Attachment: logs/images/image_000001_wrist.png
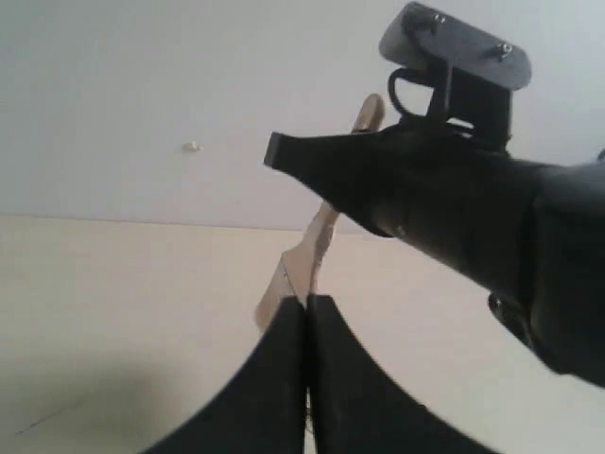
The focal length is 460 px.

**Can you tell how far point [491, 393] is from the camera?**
About 503 millimetres

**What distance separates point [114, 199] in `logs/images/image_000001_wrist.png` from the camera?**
About 681 millimetres

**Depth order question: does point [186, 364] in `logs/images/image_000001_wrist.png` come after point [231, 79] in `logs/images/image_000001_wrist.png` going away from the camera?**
Nope

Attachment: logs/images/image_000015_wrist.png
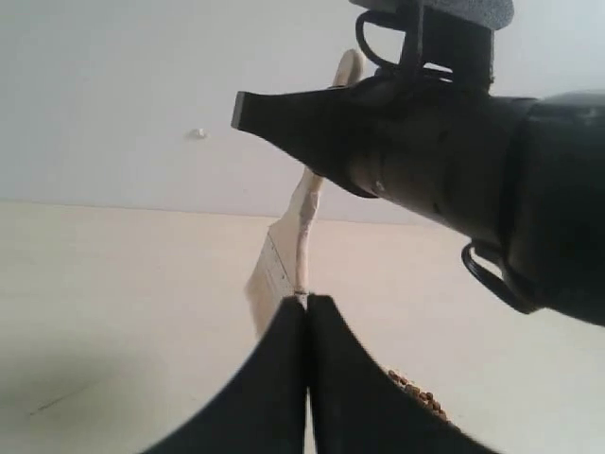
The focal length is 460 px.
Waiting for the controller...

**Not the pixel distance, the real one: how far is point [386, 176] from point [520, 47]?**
About 702 millimetres

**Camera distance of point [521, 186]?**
About 149 millimetres

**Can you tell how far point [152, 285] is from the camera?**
About 534 millimetres

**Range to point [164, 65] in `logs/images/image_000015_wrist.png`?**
About 626 millimetres

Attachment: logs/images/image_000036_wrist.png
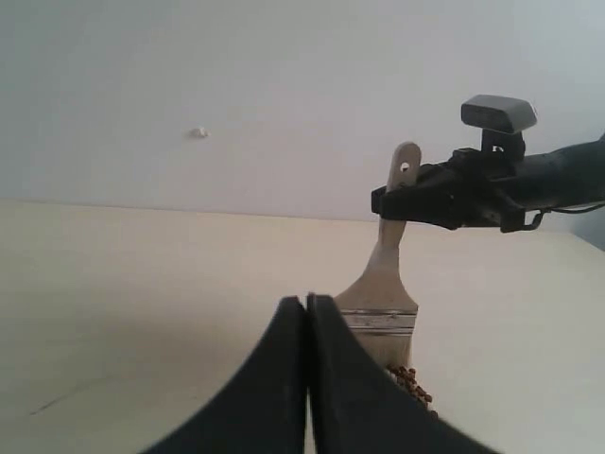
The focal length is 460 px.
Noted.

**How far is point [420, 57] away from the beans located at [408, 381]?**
About 523 millimetres

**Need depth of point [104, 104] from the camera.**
About 626 millimetres

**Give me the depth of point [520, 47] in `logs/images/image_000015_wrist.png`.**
About 784 millimetres

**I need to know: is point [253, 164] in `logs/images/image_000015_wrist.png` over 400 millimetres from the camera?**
Yep

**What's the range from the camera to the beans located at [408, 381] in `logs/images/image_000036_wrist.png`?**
About 438 millimetres

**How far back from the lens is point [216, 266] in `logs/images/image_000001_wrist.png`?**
About 643 millimetres

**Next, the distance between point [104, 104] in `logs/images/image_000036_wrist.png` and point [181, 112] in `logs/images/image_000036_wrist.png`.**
About 99 millimetres

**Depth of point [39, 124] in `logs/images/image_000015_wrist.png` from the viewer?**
About 607 millimetres

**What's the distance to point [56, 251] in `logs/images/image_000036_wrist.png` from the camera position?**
About 550 millimetres

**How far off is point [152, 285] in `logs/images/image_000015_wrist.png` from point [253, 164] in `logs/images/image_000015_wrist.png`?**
About 272 millimetres

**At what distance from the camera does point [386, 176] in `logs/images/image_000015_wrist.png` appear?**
About 214 millimetres

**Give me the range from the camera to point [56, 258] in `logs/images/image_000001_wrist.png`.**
About 564 millimetres

